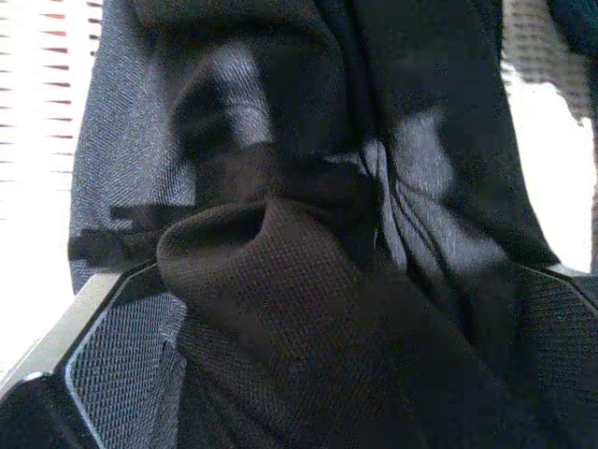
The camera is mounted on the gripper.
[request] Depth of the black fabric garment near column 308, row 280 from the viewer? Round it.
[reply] around 7 cm
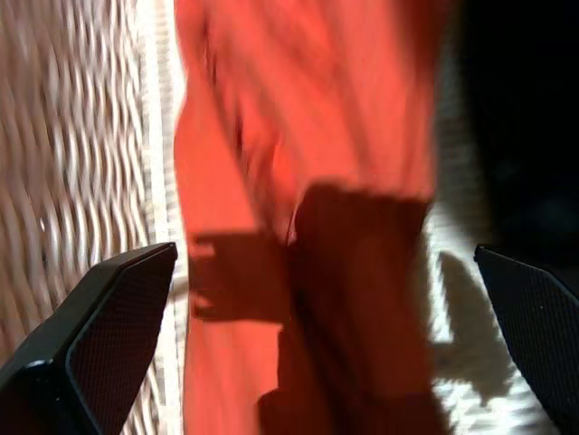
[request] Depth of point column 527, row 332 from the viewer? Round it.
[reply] around 9 cm
